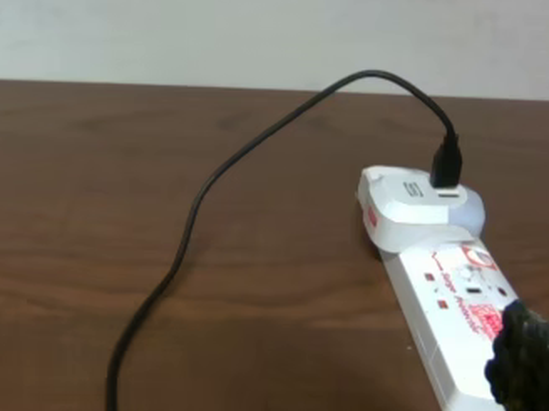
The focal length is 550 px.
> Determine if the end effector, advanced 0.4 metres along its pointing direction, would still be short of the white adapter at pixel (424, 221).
no
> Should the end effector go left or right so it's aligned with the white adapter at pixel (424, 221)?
right
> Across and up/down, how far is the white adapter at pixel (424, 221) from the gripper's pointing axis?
right by 0.129 metres; down by 0.095 metres
